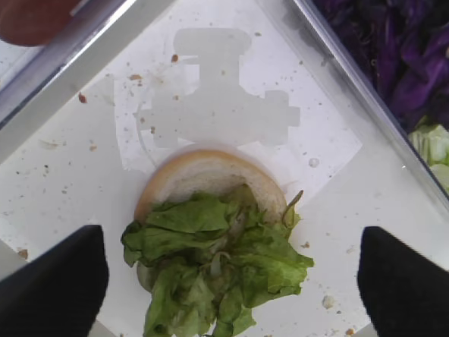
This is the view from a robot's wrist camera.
the lettuce at column 211, row 262 sideways distance from gripper (centimeters; positive means right): -1.1
the lettuce at column 211, row 262 along-axis offset from the jaw tips (centimeters): 5.9
